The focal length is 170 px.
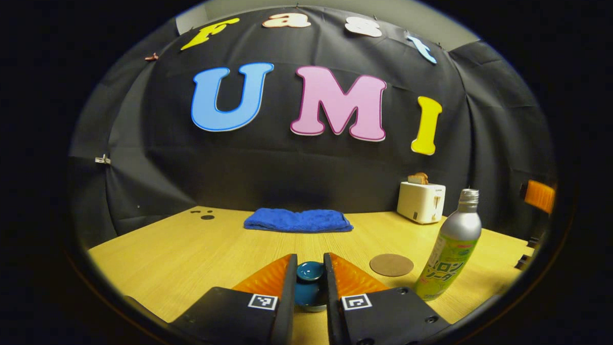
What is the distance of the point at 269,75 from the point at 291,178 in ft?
1.58

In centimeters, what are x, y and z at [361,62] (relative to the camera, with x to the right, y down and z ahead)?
(23.7, -57.9, 55.8)

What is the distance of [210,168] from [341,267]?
2.142 feet

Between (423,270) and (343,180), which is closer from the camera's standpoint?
(423,270)

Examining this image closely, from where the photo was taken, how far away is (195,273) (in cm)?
18.5

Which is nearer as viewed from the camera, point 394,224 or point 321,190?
point 394,224

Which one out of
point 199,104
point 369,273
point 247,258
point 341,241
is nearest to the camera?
point 369,273

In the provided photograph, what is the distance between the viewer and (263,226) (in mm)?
480

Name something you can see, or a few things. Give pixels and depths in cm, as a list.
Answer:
- teacup lid (309, 283): 9.5 cm

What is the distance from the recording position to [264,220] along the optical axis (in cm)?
50.8

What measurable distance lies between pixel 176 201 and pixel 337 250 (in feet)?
2.42

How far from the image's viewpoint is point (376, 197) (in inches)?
26.51

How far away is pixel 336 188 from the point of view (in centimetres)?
65.3

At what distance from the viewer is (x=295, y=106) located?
0.57 m

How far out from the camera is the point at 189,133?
52.6cm

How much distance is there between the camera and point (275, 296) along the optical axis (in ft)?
0.20

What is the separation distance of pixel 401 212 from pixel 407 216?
1.98 inches

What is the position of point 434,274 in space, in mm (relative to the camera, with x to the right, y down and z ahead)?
(153, 138, 112)
